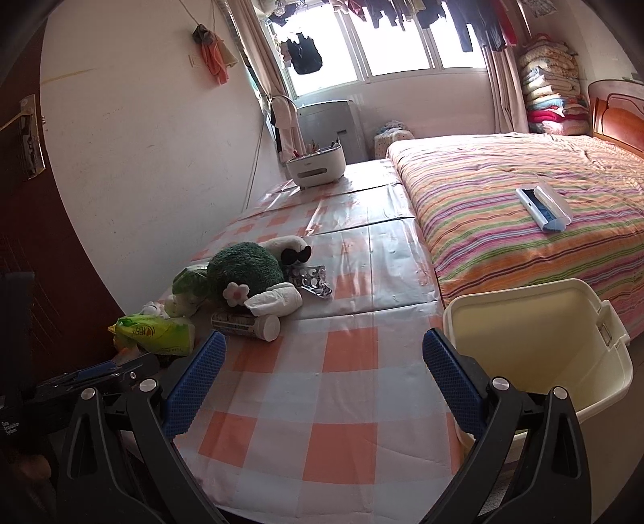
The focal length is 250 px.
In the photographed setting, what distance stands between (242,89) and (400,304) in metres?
1.63

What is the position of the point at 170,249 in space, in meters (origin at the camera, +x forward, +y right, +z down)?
(0.747, -0.532, -0.053)

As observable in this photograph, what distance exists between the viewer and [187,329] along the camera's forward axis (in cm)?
28.6

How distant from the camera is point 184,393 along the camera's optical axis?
0.229 feet

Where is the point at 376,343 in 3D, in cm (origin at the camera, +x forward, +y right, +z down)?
(24.4, 5.5, 8.1)

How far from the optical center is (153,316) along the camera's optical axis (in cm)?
27.9

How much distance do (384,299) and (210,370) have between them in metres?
0.24

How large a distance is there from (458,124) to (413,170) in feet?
6.90

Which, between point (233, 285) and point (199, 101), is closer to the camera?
point (233, 285)

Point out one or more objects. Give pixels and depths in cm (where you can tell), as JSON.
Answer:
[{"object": "striped cover", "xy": [523, 209], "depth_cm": 34.5}, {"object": "cream bin", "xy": [535, 342]}, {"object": "can", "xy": [245, 324], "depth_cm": 28.8}, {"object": "white-and-blue case", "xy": [543, 205]}]

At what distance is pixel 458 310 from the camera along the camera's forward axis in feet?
0.78

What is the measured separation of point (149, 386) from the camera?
6.2 cm

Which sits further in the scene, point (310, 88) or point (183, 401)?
point (310, 88)

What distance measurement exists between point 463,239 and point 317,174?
1.976ft

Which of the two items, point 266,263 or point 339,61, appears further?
point 339,61

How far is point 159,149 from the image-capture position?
0.70 meters

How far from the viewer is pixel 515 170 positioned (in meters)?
0.52

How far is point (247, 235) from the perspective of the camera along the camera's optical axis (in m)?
0.65
